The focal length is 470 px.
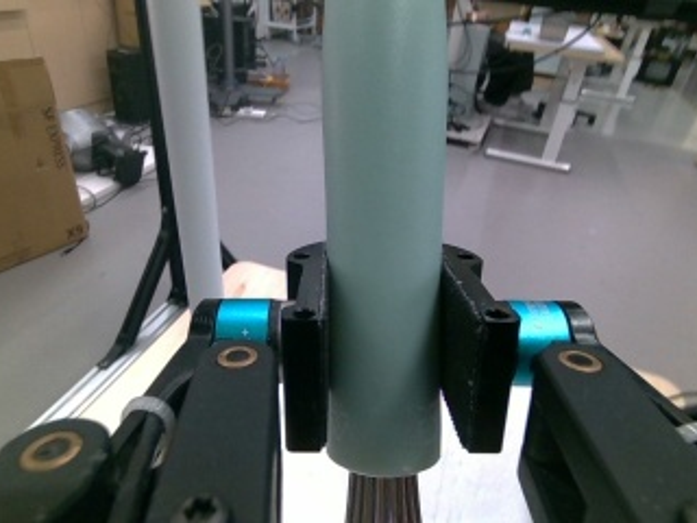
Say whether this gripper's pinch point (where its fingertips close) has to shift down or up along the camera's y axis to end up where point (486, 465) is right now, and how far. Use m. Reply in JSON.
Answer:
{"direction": "down", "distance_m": 0.179}

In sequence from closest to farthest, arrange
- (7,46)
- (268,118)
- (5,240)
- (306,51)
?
(5,240), (7,46), (268,118), (306,51)

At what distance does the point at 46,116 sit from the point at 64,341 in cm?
74.0

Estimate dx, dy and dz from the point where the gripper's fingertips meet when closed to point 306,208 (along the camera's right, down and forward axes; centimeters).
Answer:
(-19.9, -24.8, 202.0)

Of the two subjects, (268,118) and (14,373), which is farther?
(268,118)

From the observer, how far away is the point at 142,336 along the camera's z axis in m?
1.357

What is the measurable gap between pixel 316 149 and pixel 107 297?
62.05 inches

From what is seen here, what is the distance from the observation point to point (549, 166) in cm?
285.2

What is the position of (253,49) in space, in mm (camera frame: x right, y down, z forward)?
(-727, -1626, 3588)

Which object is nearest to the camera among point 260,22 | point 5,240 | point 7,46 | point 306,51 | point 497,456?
point 497,456

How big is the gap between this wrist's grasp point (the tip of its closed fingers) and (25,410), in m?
1.345

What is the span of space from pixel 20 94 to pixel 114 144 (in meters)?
0.705

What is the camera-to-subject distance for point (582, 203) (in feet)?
8.105

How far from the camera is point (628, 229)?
2260 millimetres

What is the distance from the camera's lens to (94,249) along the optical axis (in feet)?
5.688

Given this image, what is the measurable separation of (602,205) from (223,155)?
78.88 inches

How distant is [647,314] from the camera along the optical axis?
1.694 m

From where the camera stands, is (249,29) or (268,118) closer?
(268,118)

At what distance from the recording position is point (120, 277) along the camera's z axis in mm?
1611

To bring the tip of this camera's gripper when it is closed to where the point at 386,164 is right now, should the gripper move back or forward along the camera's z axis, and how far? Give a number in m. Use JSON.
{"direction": "back", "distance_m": 0.036}

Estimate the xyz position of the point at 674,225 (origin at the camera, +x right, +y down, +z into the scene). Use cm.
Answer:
(159.8, -17.7, 235.7)

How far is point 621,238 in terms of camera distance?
2.181 metres

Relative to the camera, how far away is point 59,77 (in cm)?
262.6

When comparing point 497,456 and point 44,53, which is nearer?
point 497,456

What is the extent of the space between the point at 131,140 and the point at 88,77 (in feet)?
2.461

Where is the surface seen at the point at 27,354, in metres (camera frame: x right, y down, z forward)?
(-0.894, 0.258, 1.279)

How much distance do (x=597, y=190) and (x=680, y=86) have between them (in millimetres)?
3587
